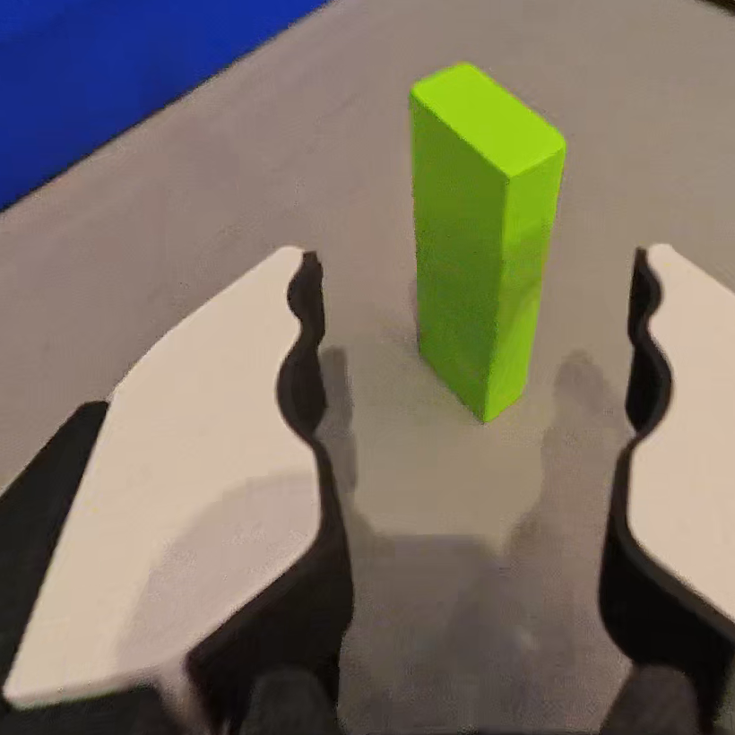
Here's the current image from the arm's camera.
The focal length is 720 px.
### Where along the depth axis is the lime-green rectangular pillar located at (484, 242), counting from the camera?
136 millimeters

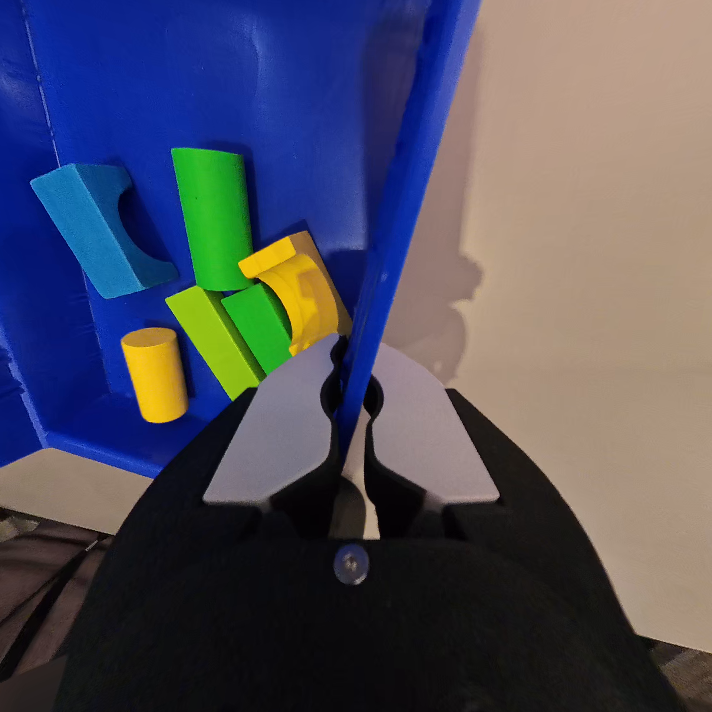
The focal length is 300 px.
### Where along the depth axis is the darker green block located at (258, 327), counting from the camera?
168 millimeters

